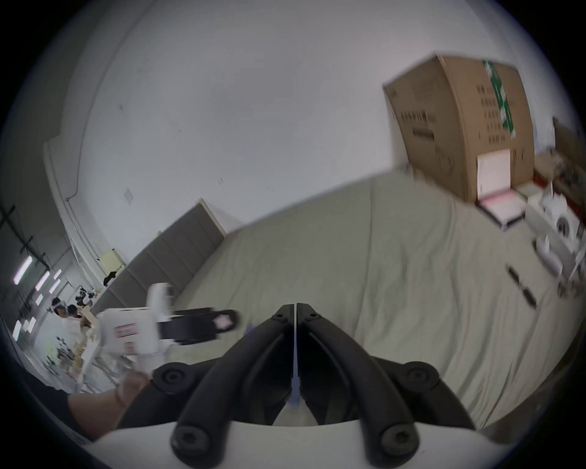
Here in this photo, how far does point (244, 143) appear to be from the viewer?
101.1cm

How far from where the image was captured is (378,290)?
372mm

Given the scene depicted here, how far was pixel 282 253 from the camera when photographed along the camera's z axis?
723mm

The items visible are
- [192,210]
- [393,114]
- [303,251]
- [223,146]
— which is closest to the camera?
[303,251]

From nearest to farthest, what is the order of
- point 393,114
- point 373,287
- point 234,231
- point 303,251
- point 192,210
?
point 373,287
point 303,251
point 393,114
point 192,210
point 234,231

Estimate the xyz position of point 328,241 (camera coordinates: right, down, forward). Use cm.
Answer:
(13.2, 2.7, 63.8)

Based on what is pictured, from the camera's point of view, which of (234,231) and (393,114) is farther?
(234,231)

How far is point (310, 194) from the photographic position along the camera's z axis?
1141 millimetres

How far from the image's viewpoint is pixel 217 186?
1226 millimetres

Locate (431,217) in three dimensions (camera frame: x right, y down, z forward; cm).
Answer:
(46.0, -5.8, 45.3)

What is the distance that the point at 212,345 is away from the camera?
454 mm

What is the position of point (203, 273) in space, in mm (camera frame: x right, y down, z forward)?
(-555, 240, 972)

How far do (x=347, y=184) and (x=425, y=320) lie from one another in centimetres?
91.1

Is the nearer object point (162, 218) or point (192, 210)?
point (192, 210)

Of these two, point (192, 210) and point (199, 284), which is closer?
point (199, 284)

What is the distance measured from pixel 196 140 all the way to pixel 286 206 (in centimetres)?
85.4

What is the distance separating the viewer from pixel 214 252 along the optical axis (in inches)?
46.69

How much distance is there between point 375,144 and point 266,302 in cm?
102.0

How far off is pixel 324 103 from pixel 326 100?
0.078 ft

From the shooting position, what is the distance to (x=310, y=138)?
934 mm

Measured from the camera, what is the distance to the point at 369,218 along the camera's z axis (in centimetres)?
62.5

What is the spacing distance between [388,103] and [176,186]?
1.717 meters

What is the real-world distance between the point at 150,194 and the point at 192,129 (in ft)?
3.036
